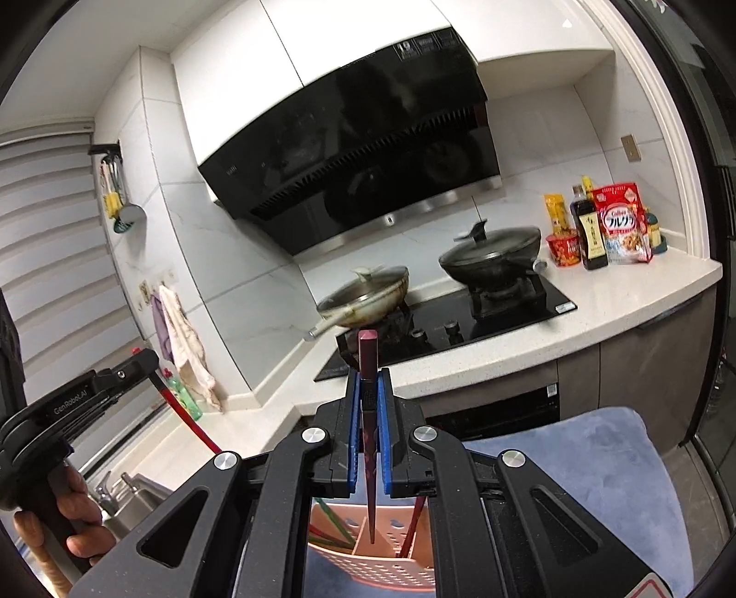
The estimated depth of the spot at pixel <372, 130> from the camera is 66.6 centimeters.
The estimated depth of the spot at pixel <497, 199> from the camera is 94.5 centimeters.
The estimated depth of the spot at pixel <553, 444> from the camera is 35.3 centimeters.
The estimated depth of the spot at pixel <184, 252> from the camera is 68.2 centimeters.
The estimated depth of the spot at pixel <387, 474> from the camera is 6.5 centimeters.
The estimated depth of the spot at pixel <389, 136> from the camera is 67.8 centimeters.
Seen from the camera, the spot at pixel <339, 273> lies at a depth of 120.6 centimeters.
